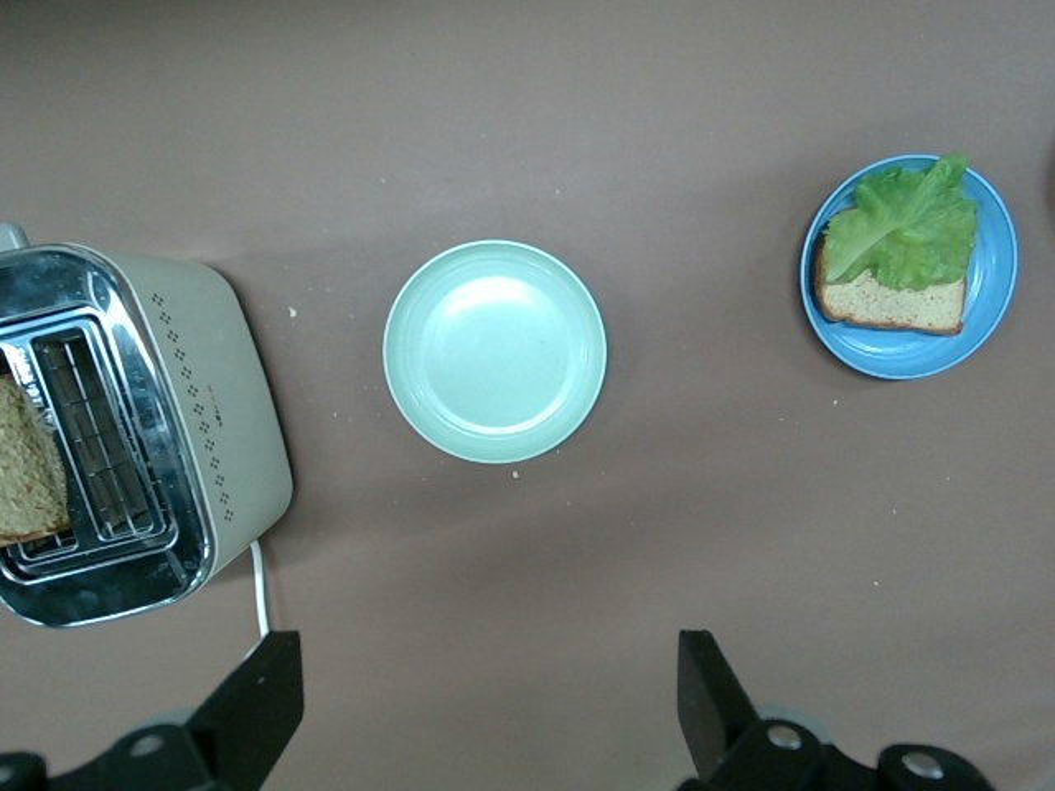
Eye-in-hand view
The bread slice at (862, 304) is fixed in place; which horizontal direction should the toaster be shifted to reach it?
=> Right
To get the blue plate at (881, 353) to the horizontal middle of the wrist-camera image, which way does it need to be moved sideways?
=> Left
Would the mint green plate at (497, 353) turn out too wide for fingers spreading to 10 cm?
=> Yes
